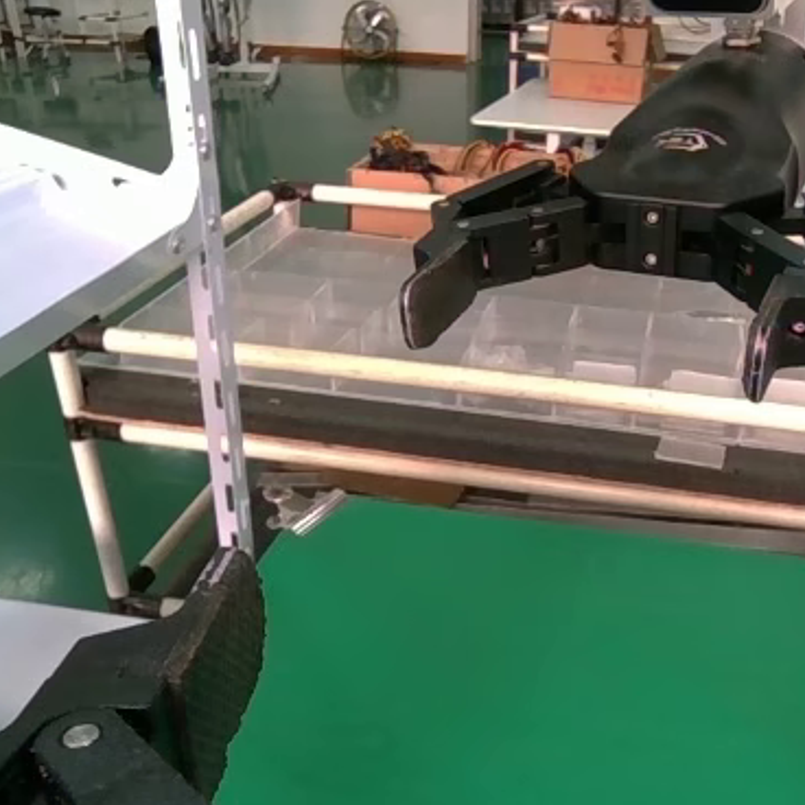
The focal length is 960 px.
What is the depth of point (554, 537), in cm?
83.2
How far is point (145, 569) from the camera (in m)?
1.304
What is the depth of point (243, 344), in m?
1.111
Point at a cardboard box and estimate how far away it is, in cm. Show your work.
Location: (604, 55)
Edges: (550, 63), (652, 63)
Span in pixels = 652 - 550 = 102 px
Actual span ≈ 38.3 cm
Distance from the camera = focal length · actual span / span in pixels = 960 · 38.3 / 102 = 360.5 cm
